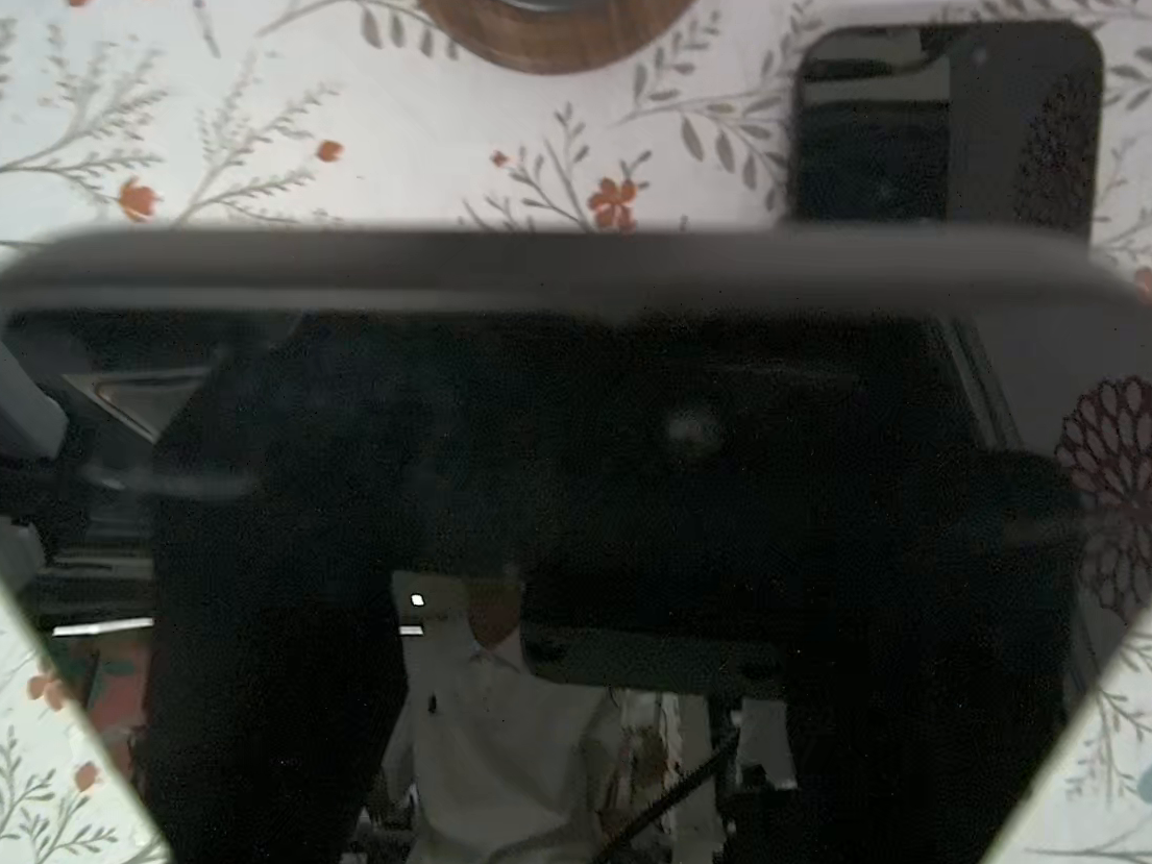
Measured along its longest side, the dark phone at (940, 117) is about seventy-one millimetres.
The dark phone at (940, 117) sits one hundred seventy millimetres from the camera.
